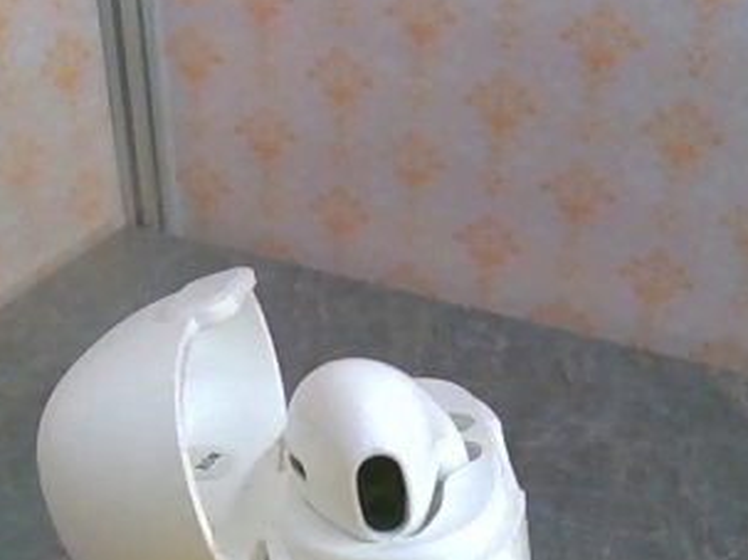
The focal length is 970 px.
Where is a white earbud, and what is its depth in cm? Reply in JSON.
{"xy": [371, 445], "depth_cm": 6.9}
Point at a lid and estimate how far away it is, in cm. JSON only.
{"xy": [156, 428], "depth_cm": 6.8}
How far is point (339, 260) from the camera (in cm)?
90.0
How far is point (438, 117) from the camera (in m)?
0.795
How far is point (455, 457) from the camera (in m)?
0.078
